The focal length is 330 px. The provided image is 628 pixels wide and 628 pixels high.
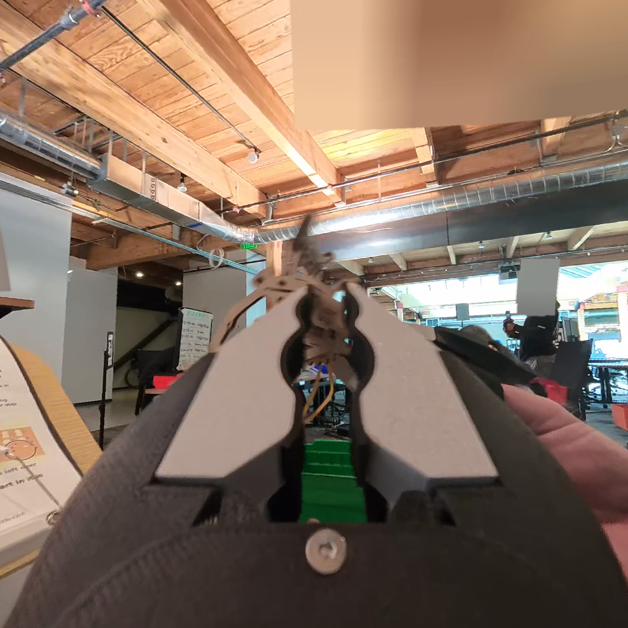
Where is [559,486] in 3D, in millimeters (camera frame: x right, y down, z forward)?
(46, 32, 58)

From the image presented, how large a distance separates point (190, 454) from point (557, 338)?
4037 mm

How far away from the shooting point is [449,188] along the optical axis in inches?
148.20

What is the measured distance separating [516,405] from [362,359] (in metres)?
0.117

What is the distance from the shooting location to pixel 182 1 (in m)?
2.216

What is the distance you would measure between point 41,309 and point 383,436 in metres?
5.211

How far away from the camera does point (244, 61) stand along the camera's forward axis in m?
2.795

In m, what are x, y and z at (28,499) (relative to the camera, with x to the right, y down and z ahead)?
(-0.223, 0.146, 0.269)

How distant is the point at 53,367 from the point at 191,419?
525.0 centimetres

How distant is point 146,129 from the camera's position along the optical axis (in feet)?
11.151

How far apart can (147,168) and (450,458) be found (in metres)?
5.314

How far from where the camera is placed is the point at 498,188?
11.583ft

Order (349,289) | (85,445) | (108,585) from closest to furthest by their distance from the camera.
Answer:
(108,585) < (349,289) < (85,445)

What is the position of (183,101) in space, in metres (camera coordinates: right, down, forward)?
(-1.264, -2.082, 3.364)

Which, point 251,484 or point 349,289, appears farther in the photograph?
point 349,289

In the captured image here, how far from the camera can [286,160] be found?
4.304 metres

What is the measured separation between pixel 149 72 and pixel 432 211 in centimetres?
312.0

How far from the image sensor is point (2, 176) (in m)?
3.727

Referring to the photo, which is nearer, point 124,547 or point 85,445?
point 124,547

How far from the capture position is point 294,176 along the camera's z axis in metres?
4.702

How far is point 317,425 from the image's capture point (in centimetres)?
326.5

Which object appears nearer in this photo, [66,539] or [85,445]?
[66,539]

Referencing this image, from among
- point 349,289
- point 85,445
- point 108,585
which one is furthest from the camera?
point 85,445
